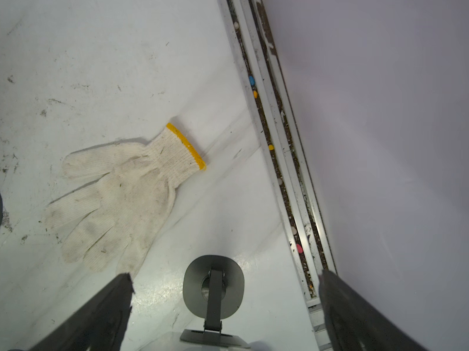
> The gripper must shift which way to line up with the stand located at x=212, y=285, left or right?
left
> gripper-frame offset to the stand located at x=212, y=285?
left by 0.013 m, down by 0.132 m, forward by 0.093 m
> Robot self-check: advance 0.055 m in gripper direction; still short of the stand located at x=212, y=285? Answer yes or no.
yes
